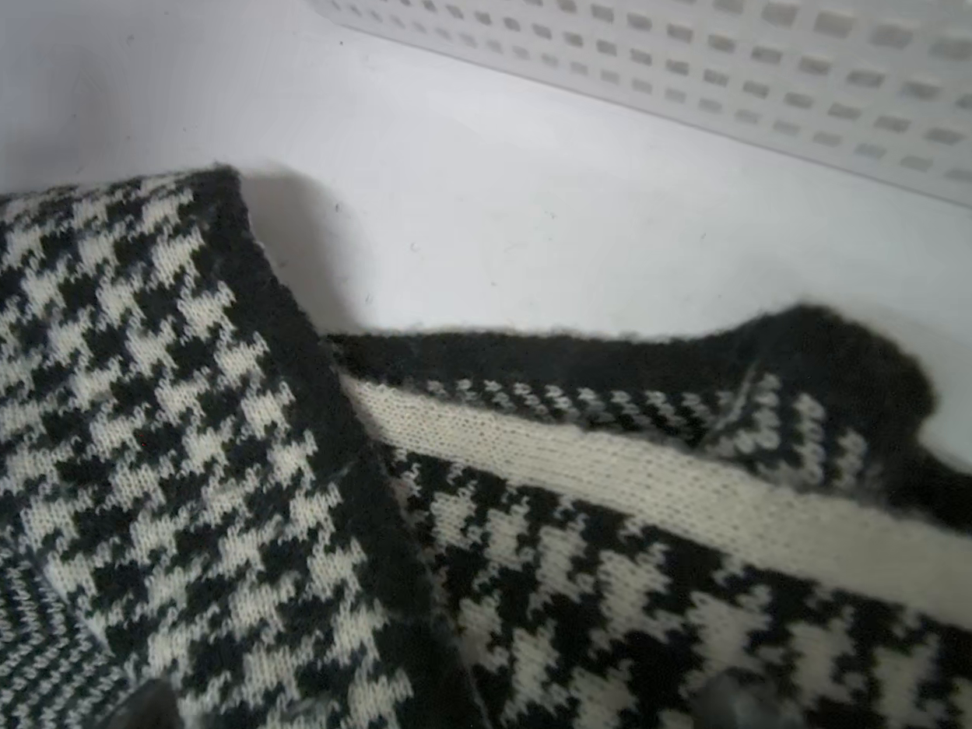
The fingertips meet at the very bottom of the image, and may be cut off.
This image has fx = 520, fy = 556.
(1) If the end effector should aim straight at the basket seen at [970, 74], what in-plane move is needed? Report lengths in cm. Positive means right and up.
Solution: [10.9, 9.7]
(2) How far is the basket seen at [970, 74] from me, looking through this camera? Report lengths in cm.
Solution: 10.6
